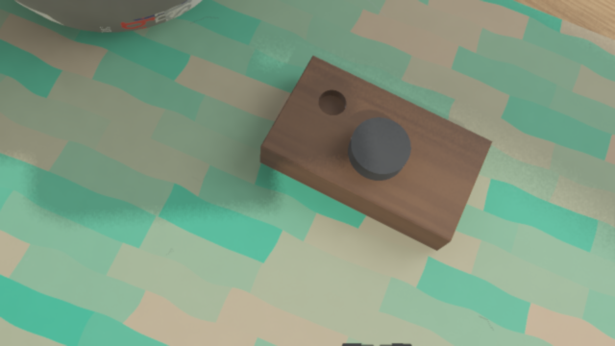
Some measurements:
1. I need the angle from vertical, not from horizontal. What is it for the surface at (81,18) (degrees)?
15
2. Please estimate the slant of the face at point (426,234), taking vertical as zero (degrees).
1
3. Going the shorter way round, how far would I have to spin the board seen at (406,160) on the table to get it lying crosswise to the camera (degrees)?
26
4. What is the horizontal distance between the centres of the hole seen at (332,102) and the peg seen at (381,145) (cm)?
2.4
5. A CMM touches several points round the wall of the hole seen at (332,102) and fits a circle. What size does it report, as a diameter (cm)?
1.0
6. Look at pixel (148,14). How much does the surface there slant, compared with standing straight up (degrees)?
16
